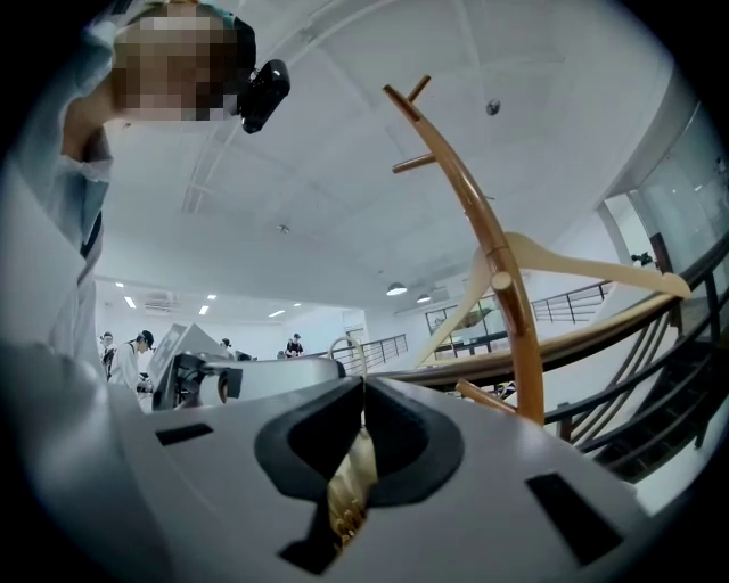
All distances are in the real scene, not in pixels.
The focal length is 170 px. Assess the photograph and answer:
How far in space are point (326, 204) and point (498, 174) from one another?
3.35 m

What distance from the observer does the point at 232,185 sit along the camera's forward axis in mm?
1928

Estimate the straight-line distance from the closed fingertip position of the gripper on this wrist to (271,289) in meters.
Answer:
4.48

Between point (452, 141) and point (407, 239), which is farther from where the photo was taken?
point (407, 239)

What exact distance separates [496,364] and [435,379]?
18.6 centimetres

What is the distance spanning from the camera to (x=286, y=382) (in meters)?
0.09

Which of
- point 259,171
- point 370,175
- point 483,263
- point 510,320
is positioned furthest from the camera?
point 370,175

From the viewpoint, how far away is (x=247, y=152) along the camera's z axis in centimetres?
157.4

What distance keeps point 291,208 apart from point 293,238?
0.86 meters

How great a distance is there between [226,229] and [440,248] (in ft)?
17.18

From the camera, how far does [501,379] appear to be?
14.81 inches

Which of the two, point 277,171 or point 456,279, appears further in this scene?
point 456,279

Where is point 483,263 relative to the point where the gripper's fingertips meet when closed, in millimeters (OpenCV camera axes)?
(162, -91, 96)

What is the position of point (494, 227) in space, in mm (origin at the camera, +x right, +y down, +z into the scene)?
(147, -75, 165)

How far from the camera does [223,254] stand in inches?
116.65

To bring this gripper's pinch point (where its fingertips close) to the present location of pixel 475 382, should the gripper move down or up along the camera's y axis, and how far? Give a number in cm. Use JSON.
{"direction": "down", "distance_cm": 20.6}

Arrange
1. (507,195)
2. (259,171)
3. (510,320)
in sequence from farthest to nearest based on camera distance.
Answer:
(507,195)
(259,171)
(510,320)

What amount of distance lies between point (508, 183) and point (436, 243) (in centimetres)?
227.4

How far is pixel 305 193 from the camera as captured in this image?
252.9 cm

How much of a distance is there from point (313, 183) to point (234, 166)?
1212 millimetres

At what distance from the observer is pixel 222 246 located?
2.85 metres

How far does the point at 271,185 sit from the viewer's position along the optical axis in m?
2.19

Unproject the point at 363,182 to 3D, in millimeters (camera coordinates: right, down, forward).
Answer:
(-60, -1833, 2589)

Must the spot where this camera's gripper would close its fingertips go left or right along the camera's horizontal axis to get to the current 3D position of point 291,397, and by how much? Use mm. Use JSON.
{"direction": "left", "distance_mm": 30}

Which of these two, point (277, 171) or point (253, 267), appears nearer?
point (277, 171)

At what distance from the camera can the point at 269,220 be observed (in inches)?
112.26

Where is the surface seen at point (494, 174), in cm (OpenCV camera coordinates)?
(242.8, -224.2, 244.5)
